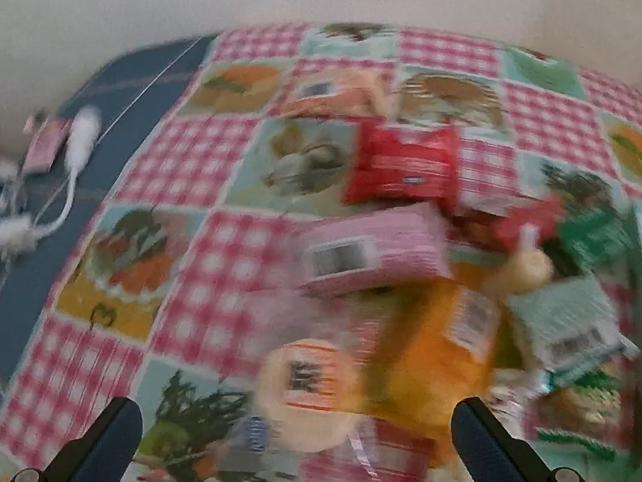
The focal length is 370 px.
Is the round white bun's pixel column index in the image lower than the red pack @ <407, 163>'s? Yes
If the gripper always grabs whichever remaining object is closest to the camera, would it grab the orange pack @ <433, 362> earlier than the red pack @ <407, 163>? Yes
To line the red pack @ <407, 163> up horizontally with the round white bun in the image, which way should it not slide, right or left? Right
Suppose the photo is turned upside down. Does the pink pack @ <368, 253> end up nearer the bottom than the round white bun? Yes
